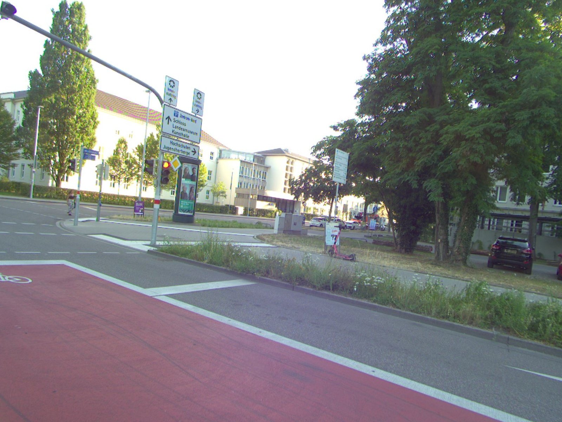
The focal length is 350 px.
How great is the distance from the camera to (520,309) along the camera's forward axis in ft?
19.3

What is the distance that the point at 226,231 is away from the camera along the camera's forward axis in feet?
69.8

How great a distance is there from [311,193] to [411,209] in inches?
706

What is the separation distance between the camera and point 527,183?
1262cm

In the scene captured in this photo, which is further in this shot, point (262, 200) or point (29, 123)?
point (262, 200)

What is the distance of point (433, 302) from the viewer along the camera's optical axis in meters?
6.87

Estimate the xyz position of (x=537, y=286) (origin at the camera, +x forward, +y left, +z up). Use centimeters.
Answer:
(1139, -850, -241)

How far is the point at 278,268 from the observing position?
870 cm

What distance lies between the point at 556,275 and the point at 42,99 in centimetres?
4669

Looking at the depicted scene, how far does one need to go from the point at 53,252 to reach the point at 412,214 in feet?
57.3

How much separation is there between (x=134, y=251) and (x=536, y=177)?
53.3ft

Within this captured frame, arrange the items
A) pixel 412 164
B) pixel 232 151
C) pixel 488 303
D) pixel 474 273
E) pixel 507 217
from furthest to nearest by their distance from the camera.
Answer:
pixel 232 151
pixel 507 217
pixel 412 164
pixel 474 273
pixel 488 303

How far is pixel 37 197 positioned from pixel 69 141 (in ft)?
22.1

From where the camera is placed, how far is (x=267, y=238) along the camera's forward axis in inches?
714

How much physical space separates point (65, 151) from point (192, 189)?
25.0 meters

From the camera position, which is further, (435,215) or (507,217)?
(507,217)

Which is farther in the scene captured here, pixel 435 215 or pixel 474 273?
pixel 435 215

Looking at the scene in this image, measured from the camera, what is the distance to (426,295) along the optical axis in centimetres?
712

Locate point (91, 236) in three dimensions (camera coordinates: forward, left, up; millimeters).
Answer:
(13381, 7304, -940)

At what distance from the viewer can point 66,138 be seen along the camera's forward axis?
1551 inches

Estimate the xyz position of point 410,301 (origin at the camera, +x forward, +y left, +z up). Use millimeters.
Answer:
(7154, -2703, -1803)

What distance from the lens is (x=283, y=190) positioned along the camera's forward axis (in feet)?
258

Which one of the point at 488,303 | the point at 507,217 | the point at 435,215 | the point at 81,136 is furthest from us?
the point at 81,136
